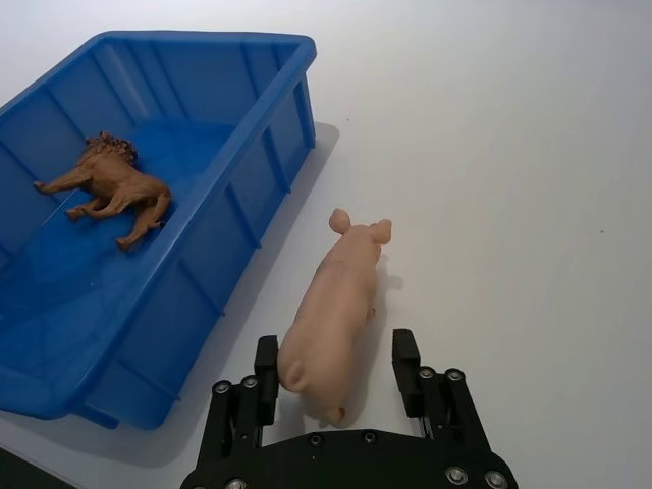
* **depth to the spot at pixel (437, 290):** 21.1 centimetres
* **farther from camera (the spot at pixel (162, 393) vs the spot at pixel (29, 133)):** The spot at pixel (29, 133)
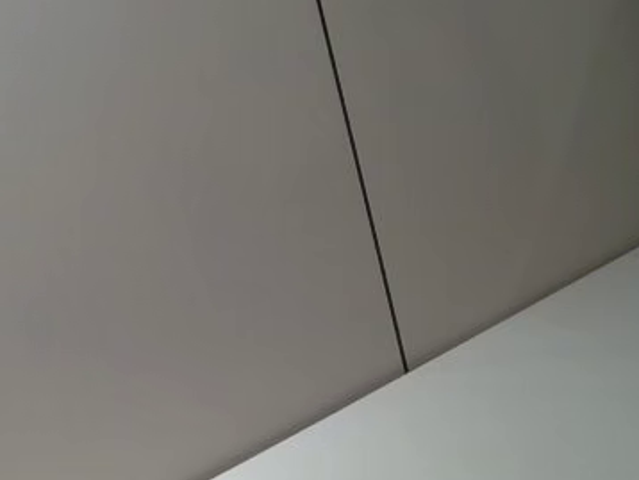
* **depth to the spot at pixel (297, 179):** 57.4 centimetres
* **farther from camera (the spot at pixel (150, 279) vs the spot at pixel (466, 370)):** The spot at pixel (466, 370)
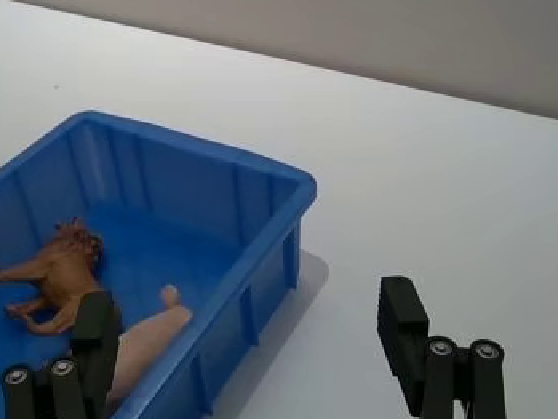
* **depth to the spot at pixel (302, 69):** 57.3 centimetres
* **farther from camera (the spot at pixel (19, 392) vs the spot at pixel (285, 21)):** The spot at pixel (285, 21)
